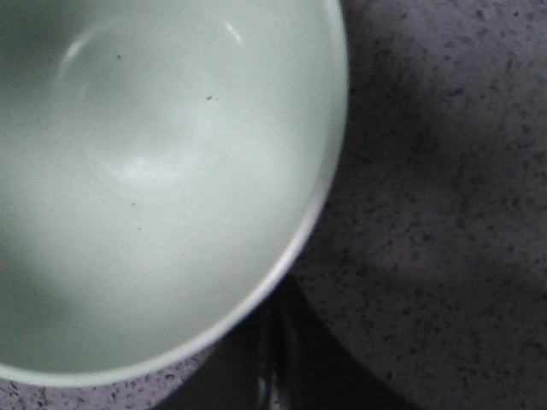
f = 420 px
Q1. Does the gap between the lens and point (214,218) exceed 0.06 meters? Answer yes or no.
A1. yes

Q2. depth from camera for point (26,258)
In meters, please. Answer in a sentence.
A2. The camera is separated from point (26,258) by 0.131 meters.

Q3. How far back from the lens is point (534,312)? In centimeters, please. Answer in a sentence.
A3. The camera is separated from point (534,312) by 13.2 centimeters.

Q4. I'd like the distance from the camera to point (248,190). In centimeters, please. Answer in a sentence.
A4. In camera coordinates, point (248,190) has a depth of 13.3 centimeters.

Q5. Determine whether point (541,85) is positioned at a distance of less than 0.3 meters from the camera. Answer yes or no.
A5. yes

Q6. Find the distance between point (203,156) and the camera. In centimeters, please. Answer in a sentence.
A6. From where the picture was taken, point (203,156) is about 14.4 centimeters away.

